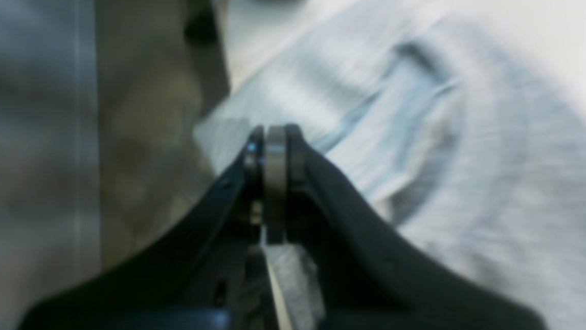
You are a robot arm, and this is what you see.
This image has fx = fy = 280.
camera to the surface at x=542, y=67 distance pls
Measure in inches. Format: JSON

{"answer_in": 6.6}

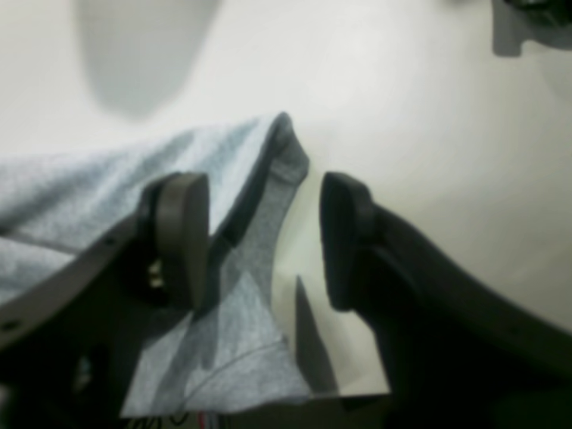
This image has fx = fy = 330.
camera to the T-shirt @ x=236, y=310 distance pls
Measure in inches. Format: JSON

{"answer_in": 6.2}

